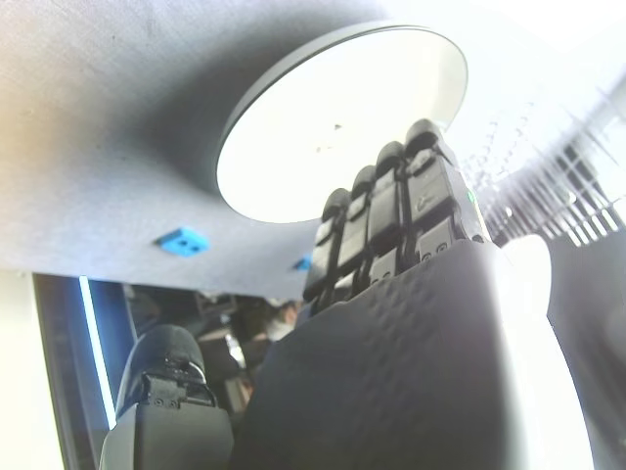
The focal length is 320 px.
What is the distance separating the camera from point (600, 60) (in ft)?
1.11

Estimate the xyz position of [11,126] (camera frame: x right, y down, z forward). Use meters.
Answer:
(-0.149, -0.057, 0.144)

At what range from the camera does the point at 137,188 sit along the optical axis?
0.22 metres

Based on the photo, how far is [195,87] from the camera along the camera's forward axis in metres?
0.17

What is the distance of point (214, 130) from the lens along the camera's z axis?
201mm

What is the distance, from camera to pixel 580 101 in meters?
0.42

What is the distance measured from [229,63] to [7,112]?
3.97 inches

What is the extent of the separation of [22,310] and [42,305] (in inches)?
0.99

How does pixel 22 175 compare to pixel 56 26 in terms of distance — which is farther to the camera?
pixel 22 175

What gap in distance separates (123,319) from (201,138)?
0.48 meters

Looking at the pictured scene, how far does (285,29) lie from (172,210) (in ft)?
0.53

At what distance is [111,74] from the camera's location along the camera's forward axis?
0.14 meters

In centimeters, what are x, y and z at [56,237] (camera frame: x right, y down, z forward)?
(-19.8, -0.9, 22.5)

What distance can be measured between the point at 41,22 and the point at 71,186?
0.10m

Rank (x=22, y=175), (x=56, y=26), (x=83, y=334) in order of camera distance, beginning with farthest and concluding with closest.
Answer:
(x=83, y=334), (x=22, y=175), (x=56, y=26)

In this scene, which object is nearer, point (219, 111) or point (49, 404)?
point (219, 111)

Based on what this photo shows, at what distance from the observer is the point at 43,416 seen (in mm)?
385

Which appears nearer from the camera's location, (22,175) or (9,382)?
(22,175)

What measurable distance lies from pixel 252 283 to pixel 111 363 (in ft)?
0.80

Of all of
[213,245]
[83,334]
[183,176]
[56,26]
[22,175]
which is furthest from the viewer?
[83,334]

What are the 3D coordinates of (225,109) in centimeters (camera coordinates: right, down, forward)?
(-6.5, -8.3, 19.0)

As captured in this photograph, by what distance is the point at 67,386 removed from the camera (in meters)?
0.42

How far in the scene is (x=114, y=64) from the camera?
0.14m
